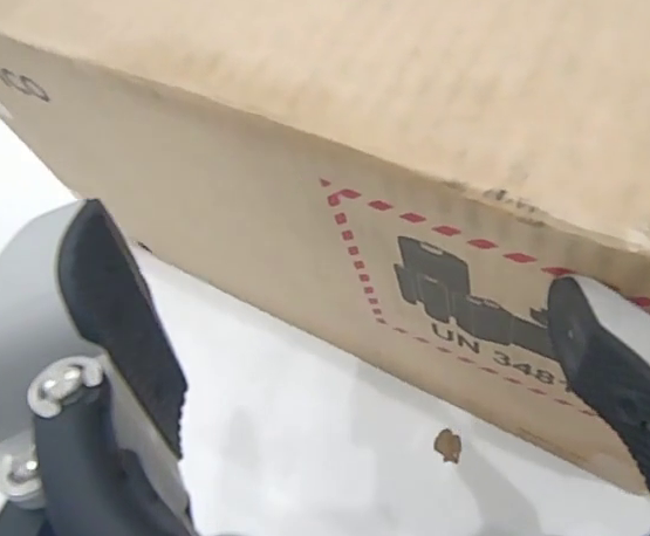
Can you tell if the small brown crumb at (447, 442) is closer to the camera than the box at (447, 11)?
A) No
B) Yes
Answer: A
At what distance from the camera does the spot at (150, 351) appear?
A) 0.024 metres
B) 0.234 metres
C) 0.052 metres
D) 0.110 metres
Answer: D
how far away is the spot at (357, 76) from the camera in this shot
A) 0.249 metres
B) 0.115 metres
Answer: B
